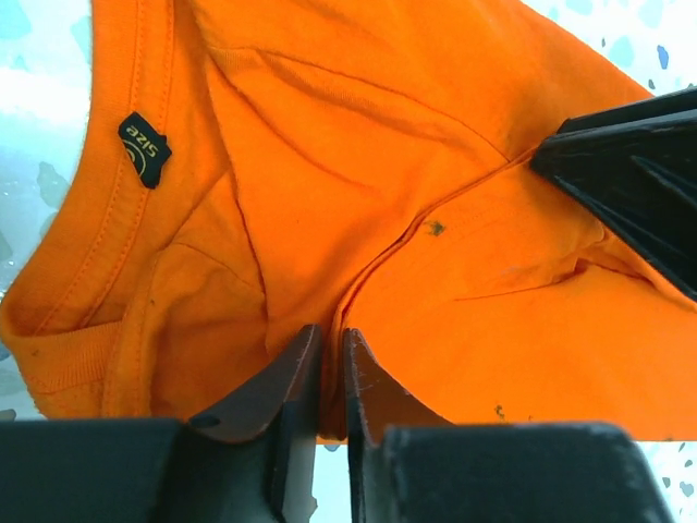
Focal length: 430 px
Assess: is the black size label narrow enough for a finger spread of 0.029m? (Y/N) Y.
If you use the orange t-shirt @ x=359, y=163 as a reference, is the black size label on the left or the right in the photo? Left.
